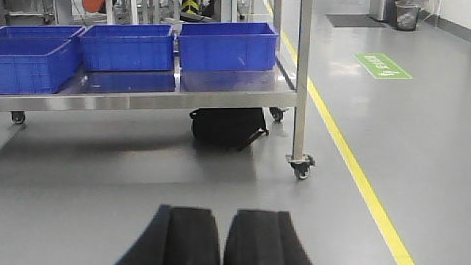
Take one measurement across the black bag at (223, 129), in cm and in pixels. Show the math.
True size ≈ 36.8 cm
Edges: (192, 129), (266, 129)
Apparent size = 266 - 192 = 74 px
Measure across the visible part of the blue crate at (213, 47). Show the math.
True size ≈ 43.5 cm
Edges: (179, 47), (275, 47)
Apparent size = 275 - 179 = 96 px
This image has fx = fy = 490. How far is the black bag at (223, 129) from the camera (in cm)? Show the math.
Depth = focal length · true size / apparent size = 490 · 36.8 / 74 = 243.7 cm
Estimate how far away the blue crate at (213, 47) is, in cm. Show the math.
Depth = focal length · true size / apparent size = 490 · 43.5 / 96 = 222.0 cm
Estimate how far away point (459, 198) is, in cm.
191.5
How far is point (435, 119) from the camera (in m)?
2.666
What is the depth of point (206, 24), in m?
2.459
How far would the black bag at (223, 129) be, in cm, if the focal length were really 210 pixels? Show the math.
Depth = focal length · true size / apparent size = 210 · 36.8 / 74 = 104.4 cm
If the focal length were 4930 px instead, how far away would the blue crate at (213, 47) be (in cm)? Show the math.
Depth = focal length · true size / apparent size = 4930 · 43.5 / 96 = 2233.9 cm
